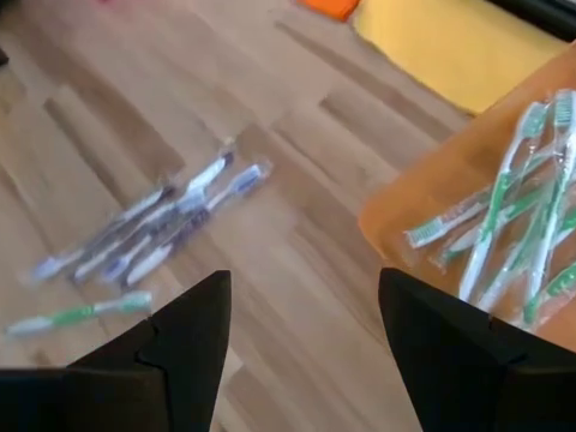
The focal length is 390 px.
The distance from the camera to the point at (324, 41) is 16 inches.
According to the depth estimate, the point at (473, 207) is 13 inches from the camera.
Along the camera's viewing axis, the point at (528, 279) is 11 inches out.
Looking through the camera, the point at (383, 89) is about 15 inches away.
